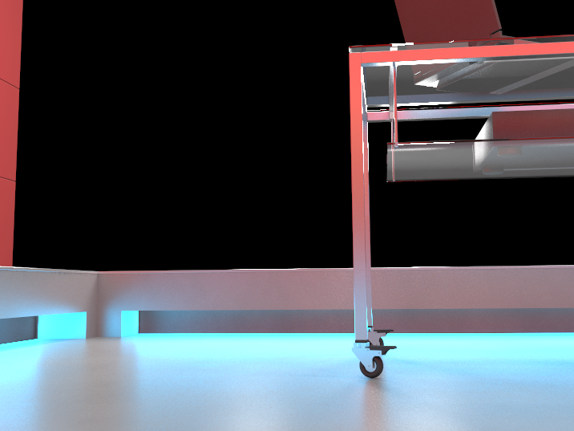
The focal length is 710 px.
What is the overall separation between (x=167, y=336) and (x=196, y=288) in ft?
0.71

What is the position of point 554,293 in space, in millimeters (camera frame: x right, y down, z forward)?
(965, 280, 2566)

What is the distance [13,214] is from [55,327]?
124 cm

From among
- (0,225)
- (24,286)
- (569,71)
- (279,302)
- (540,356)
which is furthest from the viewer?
(0,225)

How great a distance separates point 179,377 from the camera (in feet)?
4.84

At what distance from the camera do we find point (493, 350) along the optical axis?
2.02 meters

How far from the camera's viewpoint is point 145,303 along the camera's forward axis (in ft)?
9.08

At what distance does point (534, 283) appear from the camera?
101 inches

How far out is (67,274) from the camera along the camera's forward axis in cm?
254

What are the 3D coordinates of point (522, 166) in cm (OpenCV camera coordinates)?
(59, -12, 176)

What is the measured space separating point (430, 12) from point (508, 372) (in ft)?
2.78

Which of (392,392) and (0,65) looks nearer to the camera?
(392,392)

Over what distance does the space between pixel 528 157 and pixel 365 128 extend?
51 cm

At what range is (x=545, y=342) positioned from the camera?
2289 mm

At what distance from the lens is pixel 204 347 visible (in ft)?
7.35

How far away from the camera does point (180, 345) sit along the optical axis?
7.60 ft

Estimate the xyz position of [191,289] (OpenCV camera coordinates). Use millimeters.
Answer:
(-369, 284, 2750)

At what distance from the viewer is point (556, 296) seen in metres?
2.56

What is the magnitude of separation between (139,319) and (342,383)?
1.76m

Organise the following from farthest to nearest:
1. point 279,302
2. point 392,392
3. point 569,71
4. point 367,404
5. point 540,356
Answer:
point 279,302 > point 540,356 > point 569,71 > point 392,392 > point 367,404

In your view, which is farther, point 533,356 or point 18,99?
point 18,99

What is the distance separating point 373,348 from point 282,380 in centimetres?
19

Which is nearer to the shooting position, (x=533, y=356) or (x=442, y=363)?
(x=442, y=363)
